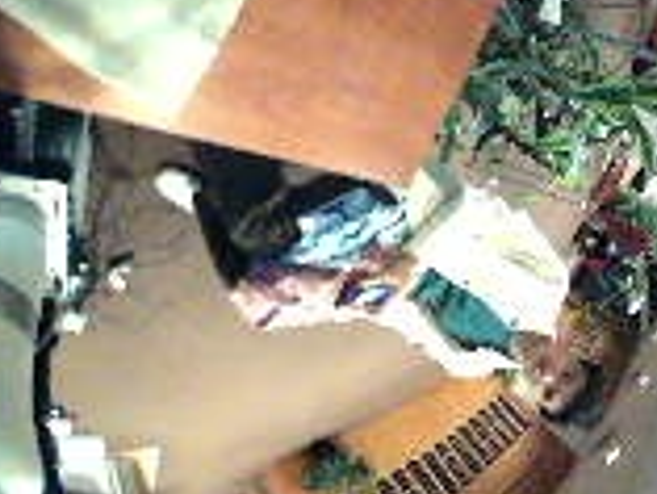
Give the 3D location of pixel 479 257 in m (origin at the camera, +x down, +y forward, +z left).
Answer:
(0.037, 0.725, -0.363)

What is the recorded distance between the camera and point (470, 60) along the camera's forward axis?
0.39 meters

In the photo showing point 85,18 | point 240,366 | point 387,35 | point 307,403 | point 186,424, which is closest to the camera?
point 85,18

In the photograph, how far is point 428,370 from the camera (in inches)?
170.28

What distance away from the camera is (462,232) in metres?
0.71

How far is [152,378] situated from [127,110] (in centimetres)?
204.5

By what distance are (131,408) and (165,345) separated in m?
0.81

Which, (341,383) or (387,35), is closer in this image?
(387,35)

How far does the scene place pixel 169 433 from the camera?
2.35 meters

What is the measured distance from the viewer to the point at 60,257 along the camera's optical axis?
34.3 centimetres

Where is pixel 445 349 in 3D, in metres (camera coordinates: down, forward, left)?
(0.299, 0.860, -0.325)

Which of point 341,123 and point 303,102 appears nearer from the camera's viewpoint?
point 303,102

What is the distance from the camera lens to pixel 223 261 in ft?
2.49

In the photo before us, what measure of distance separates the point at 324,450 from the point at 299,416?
1.29 metres

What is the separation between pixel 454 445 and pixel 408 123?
17.591 feet

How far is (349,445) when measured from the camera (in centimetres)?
420.2

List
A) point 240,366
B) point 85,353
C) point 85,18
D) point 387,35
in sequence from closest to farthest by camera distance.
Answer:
1. point 85,18
2. point 387,35
3. point 85,353
4. point 240,366

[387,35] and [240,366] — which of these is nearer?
[387,35]

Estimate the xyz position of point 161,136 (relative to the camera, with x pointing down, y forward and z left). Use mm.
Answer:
(-353, 946, 576)

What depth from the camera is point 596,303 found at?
4.80 m

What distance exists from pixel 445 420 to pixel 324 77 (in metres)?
5.32

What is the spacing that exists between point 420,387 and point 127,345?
4.28 m

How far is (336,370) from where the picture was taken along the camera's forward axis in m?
2.86
